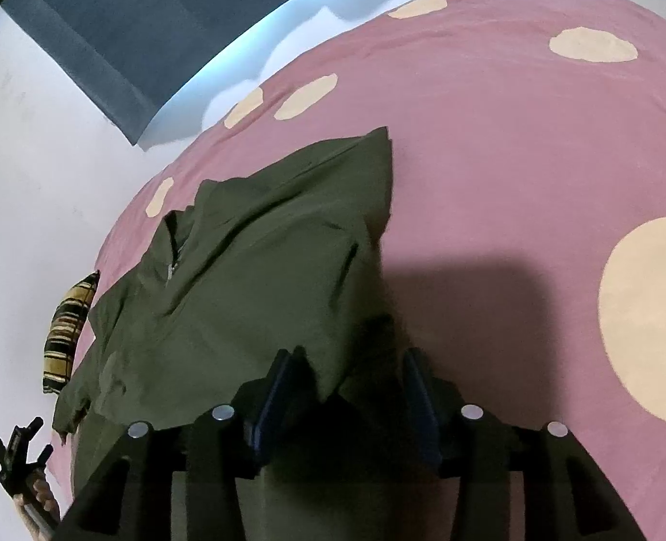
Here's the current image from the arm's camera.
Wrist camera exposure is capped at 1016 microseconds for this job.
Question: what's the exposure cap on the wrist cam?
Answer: It's capped at 1016 microseconds.

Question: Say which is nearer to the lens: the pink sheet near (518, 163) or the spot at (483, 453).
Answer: the spot at (483, 453)

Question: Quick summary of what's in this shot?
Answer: A dark green long-sleeved garment is laid out on a pink sheet with cream spots, with open black gripper fingers in the foreground and a striped cushion off to the left.

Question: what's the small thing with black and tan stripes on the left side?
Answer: It looks like a striped cushion or pillow.

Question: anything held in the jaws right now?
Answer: No, jaws look open and empty

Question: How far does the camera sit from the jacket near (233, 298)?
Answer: roughly 0.190 meters

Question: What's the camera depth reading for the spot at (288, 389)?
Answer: roughly 0.099 meters

